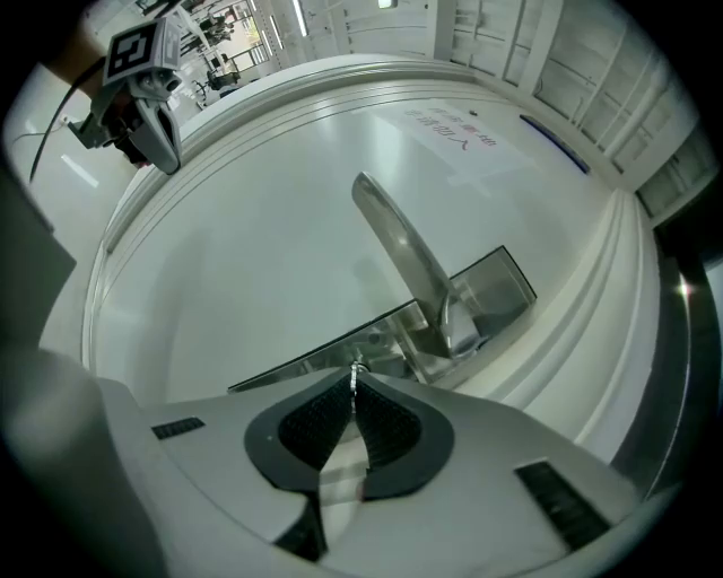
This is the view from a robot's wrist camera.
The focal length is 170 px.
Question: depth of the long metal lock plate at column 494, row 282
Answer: 0.144 m

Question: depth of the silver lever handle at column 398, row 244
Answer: 0.097 m

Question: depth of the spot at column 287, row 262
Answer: 0.176 m

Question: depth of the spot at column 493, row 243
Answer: 0.162 m

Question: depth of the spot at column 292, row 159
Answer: 0.239 m

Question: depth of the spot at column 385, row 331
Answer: 0.140 m

